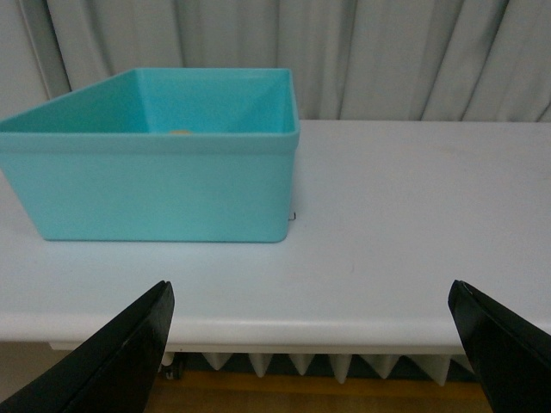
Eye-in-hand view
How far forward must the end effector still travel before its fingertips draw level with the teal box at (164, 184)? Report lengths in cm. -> 18.8 centimeters
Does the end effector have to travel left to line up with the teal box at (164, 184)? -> yes
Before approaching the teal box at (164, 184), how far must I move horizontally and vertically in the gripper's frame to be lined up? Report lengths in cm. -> 10.3 centimeters to the left, 5.7 centimeters down
